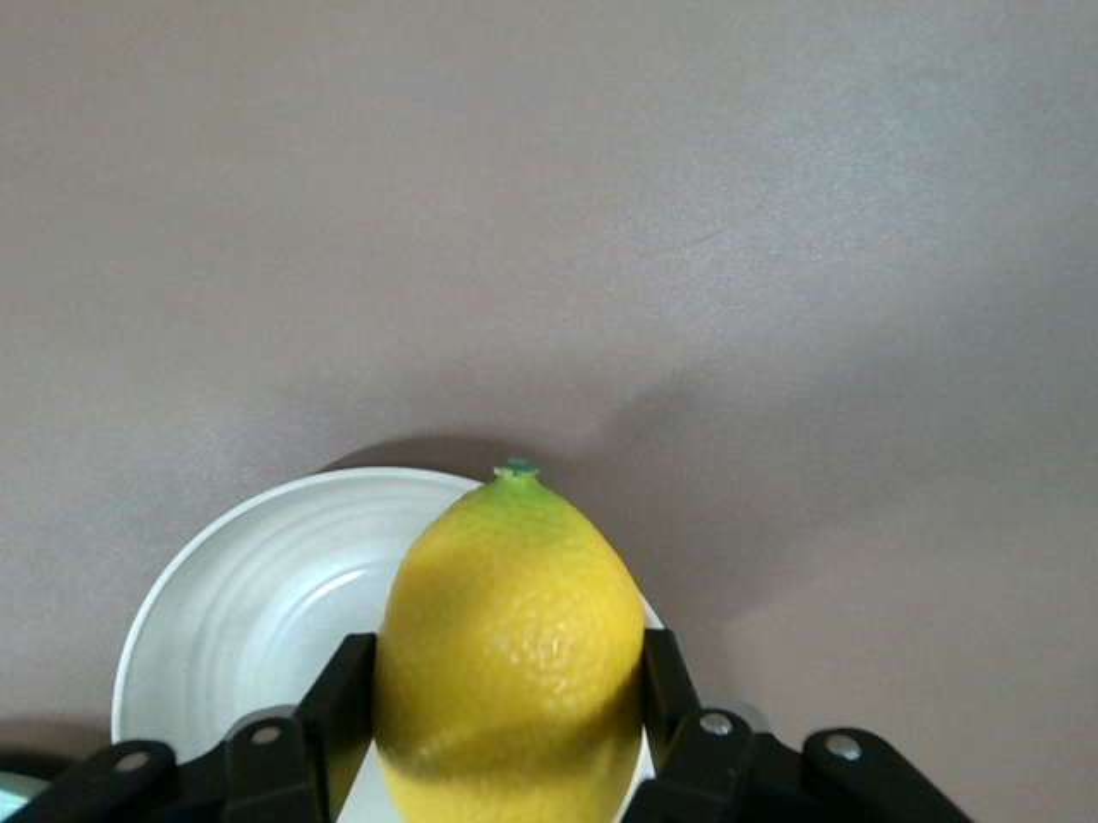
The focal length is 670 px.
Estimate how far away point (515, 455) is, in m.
0.225
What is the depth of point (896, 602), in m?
0.223
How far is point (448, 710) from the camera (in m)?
0.121
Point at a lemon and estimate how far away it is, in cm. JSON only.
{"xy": [512, 645], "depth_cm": 12.2}
